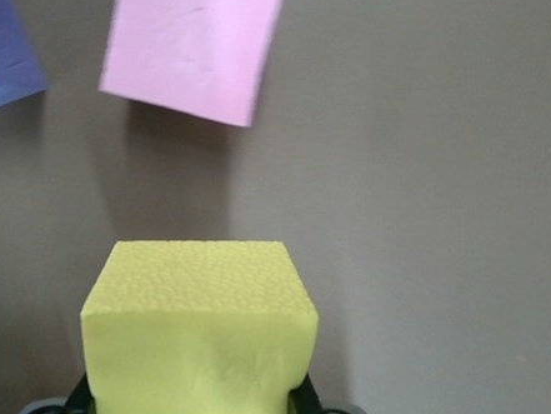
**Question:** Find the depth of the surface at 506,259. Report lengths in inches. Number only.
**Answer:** 12

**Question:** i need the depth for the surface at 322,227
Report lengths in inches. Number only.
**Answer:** 11

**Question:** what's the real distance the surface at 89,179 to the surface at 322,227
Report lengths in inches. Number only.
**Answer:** 5

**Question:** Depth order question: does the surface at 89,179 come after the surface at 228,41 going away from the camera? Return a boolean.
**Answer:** true

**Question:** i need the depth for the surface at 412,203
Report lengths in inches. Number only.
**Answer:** 11

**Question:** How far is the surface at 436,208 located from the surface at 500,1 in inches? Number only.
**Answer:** 4

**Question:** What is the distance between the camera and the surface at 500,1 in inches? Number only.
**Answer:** 10

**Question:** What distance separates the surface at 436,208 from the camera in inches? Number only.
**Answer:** 11

